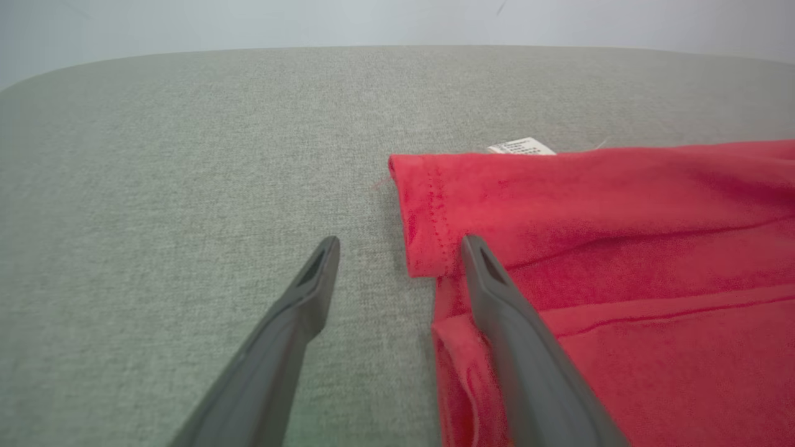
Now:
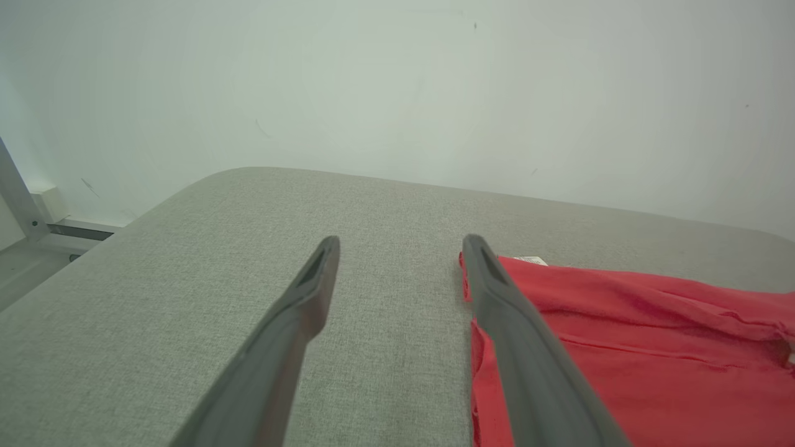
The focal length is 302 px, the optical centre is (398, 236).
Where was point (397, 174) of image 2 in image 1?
[304, 42]
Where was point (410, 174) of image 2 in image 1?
[325, 39]
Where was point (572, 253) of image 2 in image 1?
[588, 121]
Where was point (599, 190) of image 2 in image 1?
[585, 28]
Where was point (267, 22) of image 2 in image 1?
out of view
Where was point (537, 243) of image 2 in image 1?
[530, 112]
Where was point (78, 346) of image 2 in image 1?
out of view
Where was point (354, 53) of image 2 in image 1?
out of view
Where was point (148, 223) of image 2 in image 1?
out of view
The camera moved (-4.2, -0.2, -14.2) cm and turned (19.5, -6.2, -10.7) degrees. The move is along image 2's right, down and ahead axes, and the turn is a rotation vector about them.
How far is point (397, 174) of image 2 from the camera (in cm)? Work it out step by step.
Match in image 1: (304, 42)
Lens distortion: small
Without the rotation = (304, 42) rotated by (-19.5, 6.2, 10.7) degrees = (372, 158)
Parallax in x = 372 - 397 = -25 px
Pixels from centre = 372 - 398 = -26 px
Depth = (focal length · move right - pixels from centre · move ahead) / parallax = (302 · (-4.2) - (-26) · (-14.2)) / (-25) = (-1268.4 - 369.2) / (-25) = -1637.6 / (-25) = 65.5 cm
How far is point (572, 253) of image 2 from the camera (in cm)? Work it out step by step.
Match in image 1: (588, 121)
Lens distortion: small
Without the rotation = (588, 121) rotated by (-19.5, 6.2, 10.7) degrees = (635, 264)
Parallax in x = 635 - 572 = 63 px
Pixels from centre = 635 - 398 = 237 px
Depth = (focal length · move right - pixels from centre · move ahead) / parallax = (302 · (-4.2) - 237 · (-14.2)) / 63 = (-1268.4 - (-3365.4)) / 63 = 2097 / 63 = 33.3 cm
